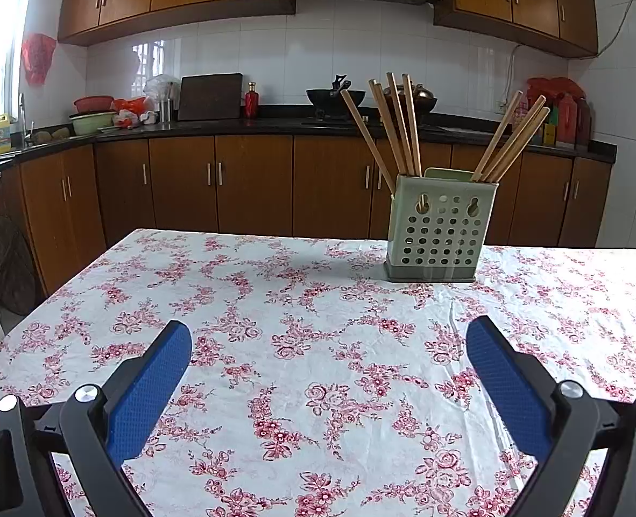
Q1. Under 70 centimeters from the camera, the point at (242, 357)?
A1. Yes.

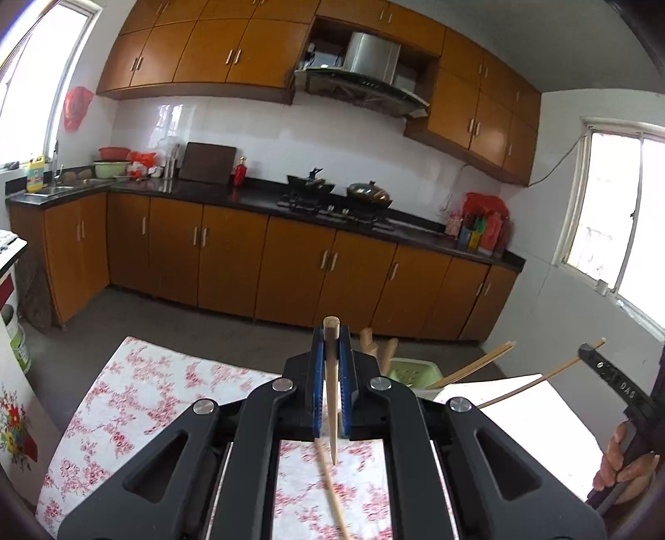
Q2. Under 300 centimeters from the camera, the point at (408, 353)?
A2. Yes.

